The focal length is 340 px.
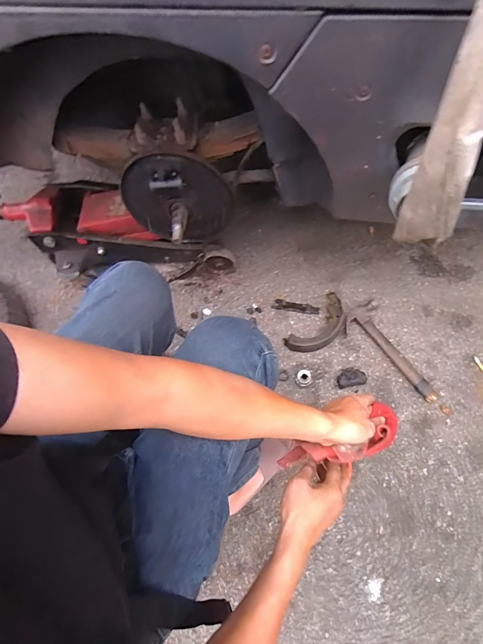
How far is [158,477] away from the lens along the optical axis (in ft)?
1.313

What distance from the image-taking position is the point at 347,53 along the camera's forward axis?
45.5cm

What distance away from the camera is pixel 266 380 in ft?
1.518

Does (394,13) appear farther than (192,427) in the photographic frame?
Yes

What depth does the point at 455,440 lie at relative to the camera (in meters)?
0.720

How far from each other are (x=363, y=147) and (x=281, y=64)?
17.6cm

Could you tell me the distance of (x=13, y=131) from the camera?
0.716 meters

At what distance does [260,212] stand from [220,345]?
76.6 centimetres

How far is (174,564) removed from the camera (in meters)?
0.366

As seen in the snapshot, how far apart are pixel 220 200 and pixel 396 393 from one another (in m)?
0.616

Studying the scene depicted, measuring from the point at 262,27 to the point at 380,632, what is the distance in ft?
3.301

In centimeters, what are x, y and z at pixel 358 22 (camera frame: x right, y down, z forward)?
(14.3, -33.4, 42.8)

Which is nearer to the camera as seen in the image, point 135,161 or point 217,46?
point 217,46

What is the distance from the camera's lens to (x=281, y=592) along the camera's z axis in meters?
0.337

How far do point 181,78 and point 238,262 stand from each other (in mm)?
421

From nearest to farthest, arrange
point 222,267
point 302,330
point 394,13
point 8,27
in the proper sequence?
point 394,13, point 8,27, point 302,330, point 222,267

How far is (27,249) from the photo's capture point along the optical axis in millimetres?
1190

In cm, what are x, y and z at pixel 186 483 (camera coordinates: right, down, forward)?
(-6.3, 20.2, 39.2)

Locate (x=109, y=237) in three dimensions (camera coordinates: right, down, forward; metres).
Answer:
(-0.326, -0.199, 0.972)

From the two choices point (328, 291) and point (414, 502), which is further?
point (328, 291)

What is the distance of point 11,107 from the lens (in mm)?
685

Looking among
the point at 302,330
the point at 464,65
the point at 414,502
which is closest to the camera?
the point at 464,65

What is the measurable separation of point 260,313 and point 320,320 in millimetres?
170
